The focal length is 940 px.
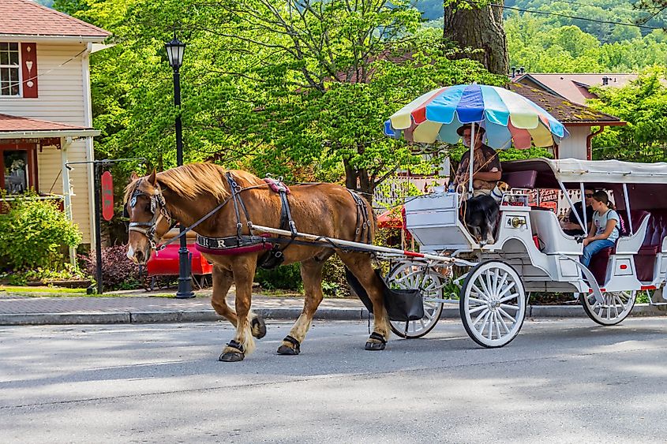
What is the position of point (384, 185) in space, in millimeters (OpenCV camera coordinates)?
(1105, -794, 20531)

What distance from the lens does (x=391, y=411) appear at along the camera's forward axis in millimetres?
7047

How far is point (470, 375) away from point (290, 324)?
6.28m

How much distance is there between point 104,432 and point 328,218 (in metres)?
4.55

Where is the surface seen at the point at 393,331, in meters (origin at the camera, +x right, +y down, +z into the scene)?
(0.71, 1.30, 11.12)

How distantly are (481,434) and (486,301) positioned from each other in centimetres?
402

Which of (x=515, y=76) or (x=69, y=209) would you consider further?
(x=515, y=76)

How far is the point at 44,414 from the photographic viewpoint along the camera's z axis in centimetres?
686

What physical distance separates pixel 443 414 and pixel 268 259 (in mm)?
3327

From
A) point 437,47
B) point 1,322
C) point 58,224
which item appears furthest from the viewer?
point 58,224

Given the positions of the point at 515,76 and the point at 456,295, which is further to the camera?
the point at 515,76

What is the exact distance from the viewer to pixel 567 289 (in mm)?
11383

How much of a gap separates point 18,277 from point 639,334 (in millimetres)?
17144

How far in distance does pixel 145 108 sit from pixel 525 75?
124 feet

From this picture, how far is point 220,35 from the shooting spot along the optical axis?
1944 centimetres

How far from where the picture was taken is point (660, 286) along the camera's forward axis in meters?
12.0

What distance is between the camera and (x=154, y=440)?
6.14m

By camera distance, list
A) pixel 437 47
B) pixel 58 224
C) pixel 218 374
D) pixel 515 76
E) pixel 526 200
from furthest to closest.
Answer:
pixel 515 76 → pixel 58 224 → pixel 437 47 → pixel 526 200 → pixel 218 374

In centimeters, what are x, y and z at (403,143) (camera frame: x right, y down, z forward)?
(133, -149, 1772)

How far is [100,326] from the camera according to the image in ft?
47.1

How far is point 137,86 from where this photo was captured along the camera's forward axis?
70.6ft

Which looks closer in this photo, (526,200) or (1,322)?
(526,200)

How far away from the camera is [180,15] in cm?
1894
